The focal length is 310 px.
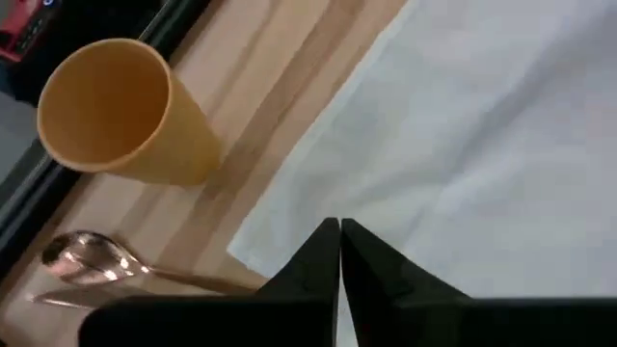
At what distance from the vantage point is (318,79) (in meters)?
0.277

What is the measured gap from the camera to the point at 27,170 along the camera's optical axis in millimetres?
272

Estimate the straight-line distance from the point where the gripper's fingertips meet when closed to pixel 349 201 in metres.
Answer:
0.142

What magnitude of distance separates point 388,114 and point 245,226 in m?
0.151

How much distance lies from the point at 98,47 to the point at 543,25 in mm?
341

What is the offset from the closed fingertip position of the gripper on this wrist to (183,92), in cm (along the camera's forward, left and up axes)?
(7.8, 8.7, 7.0)

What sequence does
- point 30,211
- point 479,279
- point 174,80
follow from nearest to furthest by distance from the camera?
point 174,80
point 479,279
point 30,211

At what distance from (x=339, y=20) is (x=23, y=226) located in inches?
12.83

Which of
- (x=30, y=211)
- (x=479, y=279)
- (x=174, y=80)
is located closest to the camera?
(x=174, y=80)

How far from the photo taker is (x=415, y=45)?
0.903 feet

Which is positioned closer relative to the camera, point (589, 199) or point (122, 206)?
point (589, 199)

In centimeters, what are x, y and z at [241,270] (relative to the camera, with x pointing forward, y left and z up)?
(24.6, 5.5, -7.4)

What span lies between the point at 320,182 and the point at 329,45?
12.7cm

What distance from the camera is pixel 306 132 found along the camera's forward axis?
267 millimetres

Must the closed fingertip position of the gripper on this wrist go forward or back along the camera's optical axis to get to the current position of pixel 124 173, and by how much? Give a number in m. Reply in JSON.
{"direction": "forward", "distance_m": 0.067}

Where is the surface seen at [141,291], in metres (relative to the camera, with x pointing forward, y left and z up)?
(0.249, 0.137, -0.093)

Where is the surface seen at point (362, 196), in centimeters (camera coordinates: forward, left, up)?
(25.0, -4.1, -1.6)

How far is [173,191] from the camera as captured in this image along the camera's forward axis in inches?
10.49

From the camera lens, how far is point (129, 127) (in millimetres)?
223

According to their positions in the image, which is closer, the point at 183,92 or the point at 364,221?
the point at 183,92

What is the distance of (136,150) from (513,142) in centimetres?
26.7

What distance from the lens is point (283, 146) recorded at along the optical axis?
0.266 meters

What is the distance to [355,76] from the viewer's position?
274 mm

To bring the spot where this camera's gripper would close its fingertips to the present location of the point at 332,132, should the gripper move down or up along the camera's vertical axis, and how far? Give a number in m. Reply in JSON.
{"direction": "up", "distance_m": 0.056}

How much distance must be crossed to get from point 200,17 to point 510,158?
1.009ft

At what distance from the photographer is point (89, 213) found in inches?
10.57

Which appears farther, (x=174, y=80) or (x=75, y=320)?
(x=75, y=320)
